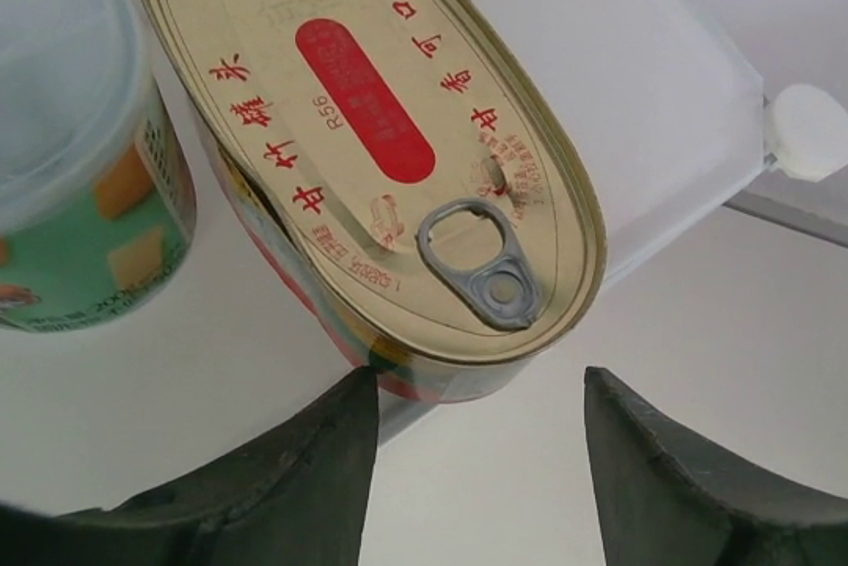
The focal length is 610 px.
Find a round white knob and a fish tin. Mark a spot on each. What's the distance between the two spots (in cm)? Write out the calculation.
Round white knob: pixel (809, 131), depth ≈ 22.1 cm
Fish tin: pixel (398, 170), depth ≈ 14.0 cm
Difference across the image ≈ 14.2 cm
Depth difference = 22.1 - 14.0 = 8.1 cm
Distance = √(difference across the image² + depth difference²) = √(14.2² + 8.1²) = 16.3 cm
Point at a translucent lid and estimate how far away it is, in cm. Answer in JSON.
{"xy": [63, 60], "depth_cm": 10.5}
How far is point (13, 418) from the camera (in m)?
0.14
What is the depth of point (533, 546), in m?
0.47
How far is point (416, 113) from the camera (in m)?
0.15
